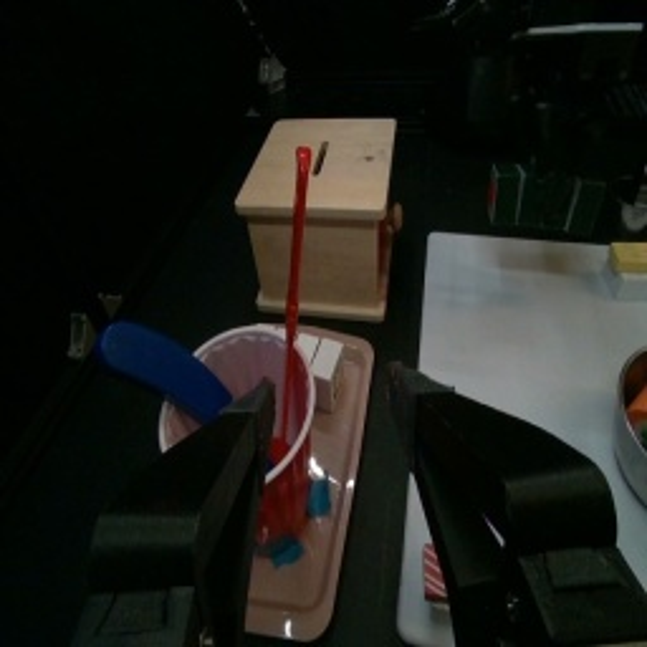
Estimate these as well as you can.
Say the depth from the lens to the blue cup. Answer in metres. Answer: I can't answer that: there isn't a blue cup in the photo.
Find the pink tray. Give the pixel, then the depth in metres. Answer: x=352, y=418, 0.333 m
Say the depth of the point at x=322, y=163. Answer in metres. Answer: 0.385 m
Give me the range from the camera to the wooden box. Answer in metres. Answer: 0.358 m
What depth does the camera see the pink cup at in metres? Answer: 0.275 m
